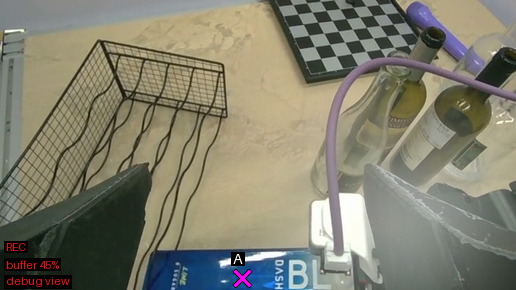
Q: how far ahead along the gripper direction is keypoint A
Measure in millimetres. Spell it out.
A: Forty-one millimetres
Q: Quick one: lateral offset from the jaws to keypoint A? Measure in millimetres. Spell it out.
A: Left twenty-eight millimetres
